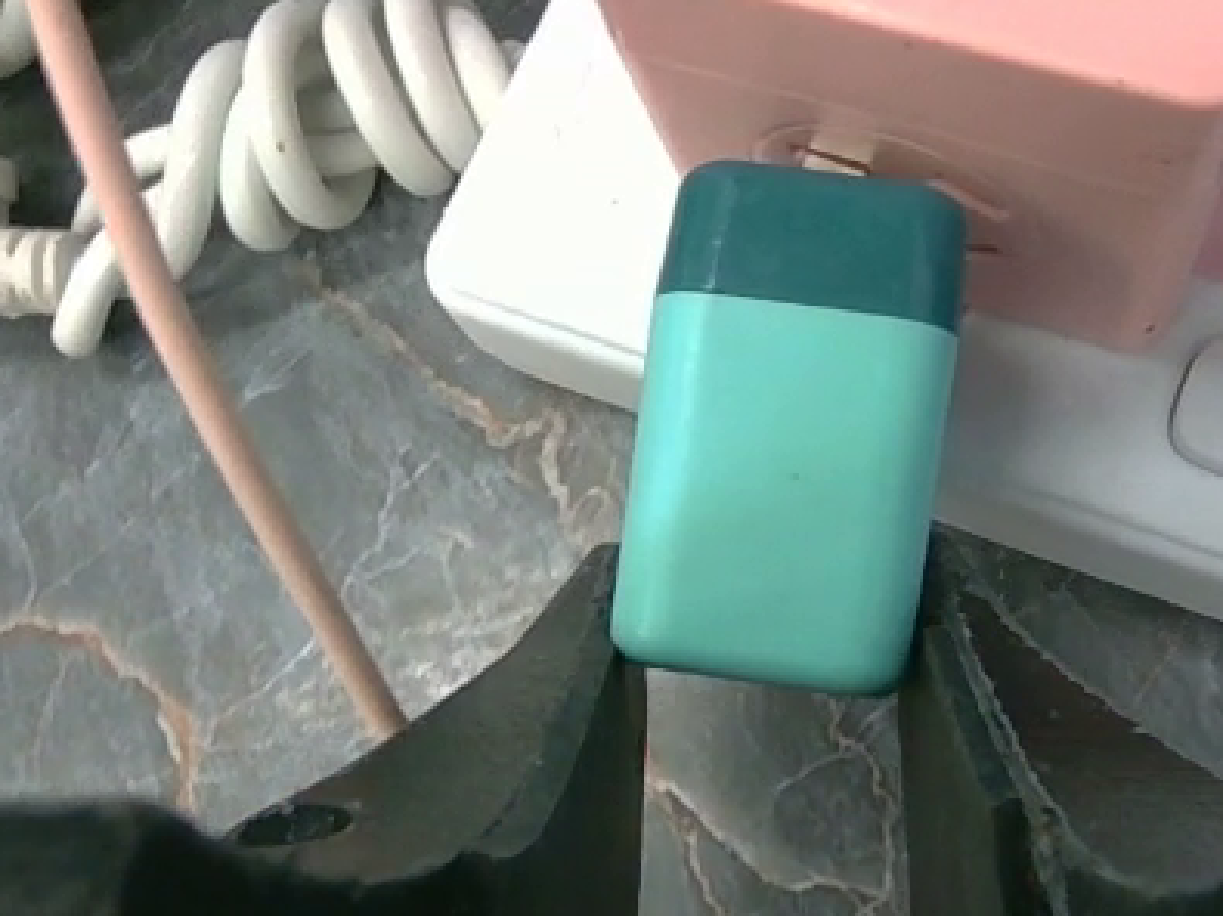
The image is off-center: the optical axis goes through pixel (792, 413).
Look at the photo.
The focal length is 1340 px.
Operator: quick one: x, y, z of the long white power strip from the camera in inches? axes x right, y down, z forward.
Robot: 1.8, 0.2, 5.8
Operator: Taking the camera as the origin, where is the teal plug? Express it as x, y, z in inches along x right, y down, z forward.
Robot: 0.1, -0.5, 4.5
